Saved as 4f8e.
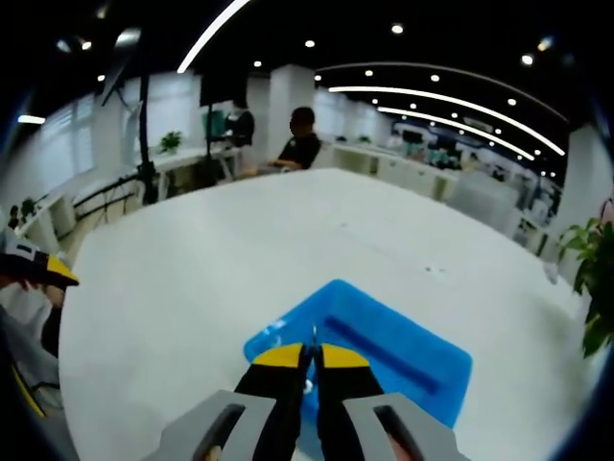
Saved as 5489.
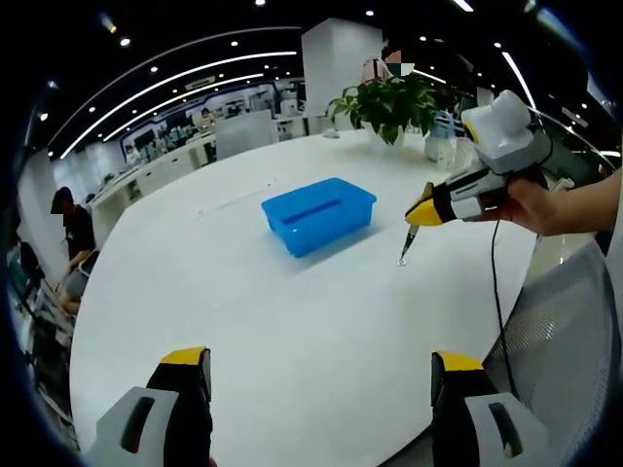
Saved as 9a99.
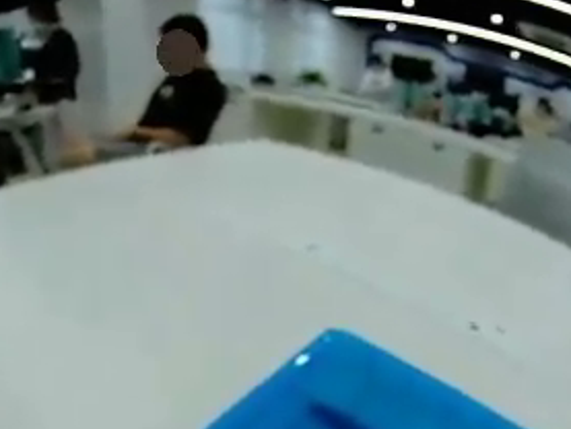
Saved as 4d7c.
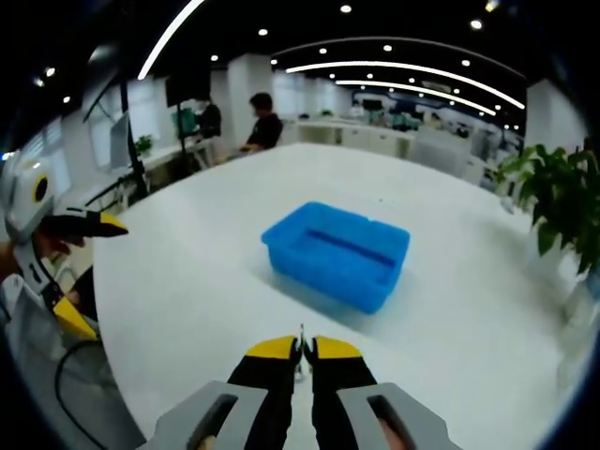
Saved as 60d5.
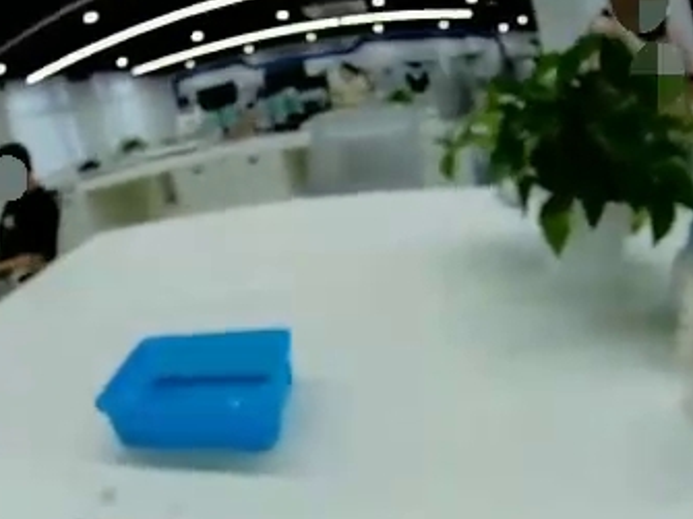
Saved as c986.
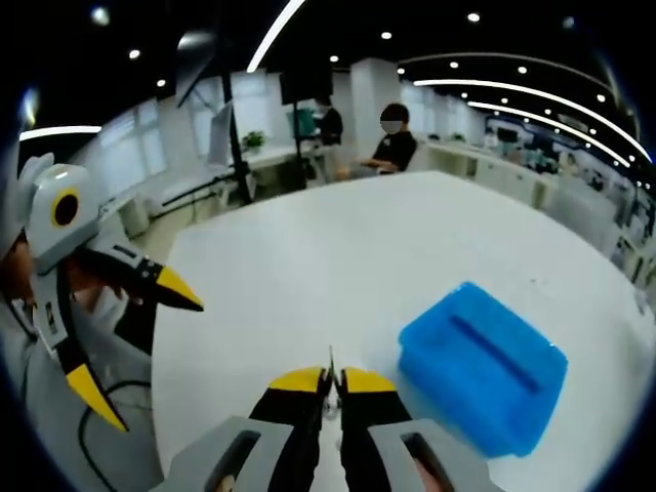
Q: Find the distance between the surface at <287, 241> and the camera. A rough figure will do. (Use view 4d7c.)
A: 1 foot
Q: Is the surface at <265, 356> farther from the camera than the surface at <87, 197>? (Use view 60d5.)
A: no
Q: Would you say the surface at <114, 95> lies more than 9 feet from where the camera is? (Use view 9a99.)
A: yes
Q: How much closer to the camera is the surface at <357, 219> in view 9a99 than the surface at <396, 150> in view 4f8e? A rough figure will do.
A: 11 feet
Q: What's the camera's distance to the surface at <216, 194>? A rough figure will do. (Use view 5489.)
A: 2 feet
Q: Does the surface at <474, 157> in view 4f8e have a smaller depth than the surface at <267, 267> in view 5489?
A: no
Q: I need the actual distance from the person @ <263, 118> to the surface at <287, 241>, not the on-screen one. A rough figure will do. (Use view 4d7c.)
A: 6 feet
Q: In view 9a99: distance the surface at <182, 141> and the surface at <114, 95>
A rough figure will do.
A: 7 feet
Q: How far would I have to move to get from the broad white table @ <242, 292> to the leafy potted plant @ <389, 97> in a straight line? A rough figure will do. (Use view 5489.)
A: 2 feet
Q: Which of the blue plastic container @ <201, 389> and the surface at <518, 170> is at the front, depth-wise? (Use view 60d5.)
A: the blue plastic container @ <201, 389>
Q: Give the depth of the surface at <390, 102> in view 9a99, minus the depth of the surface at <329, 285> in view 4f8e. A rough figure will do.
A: 14 feet
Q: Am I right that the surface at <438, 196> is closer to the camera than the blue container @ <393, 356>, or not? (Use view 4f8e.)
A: no
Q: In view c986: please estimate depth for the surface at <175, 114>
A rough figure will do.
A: 8 feet
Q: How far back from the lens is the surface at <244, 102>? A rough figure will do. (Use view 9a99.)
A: 10 feet
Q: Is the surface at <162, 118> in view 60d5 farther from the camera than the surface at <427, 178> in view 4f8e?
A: yes
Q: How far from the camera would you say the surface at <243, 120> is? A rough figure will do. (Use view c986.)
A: 10 feet
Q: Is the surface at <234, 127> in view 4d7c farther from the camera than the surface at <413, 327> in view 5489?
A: yes
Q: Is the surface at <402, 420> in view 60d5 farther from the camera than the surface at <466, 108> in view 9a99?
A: no
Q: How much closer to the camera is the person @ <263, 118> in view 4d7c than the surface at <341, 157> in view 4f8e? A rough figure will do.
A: 4 feet
